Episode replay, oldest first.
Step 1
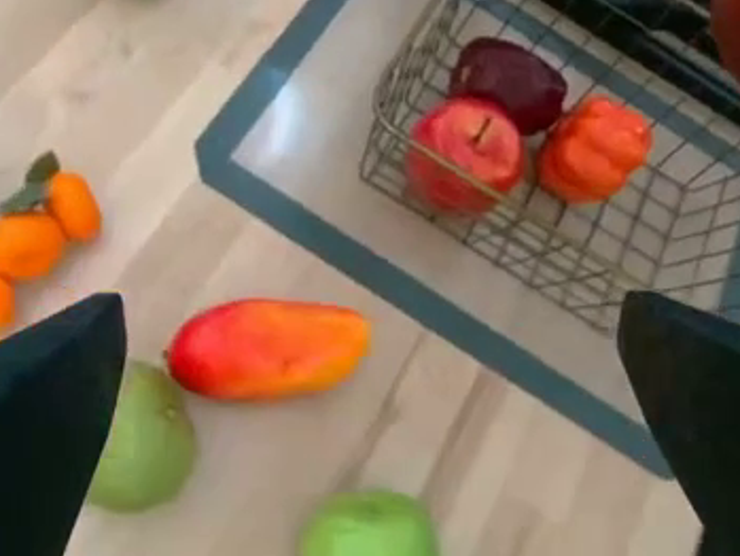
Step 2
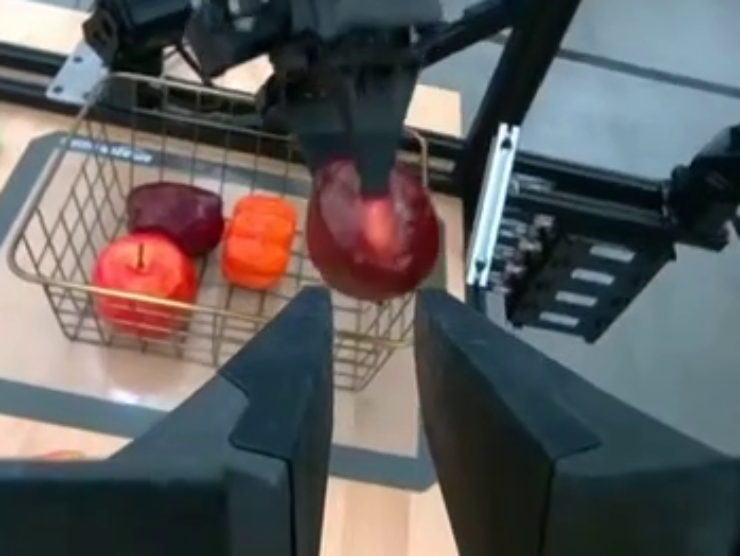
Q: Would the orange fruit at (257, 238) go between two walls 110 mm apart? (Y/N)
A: Y
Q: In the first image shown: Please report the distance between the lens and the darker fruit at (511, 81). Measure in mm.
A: Approximately 488 mm
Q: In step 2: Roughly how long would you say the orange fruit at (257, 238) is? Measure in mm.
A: Approximately 79 mm
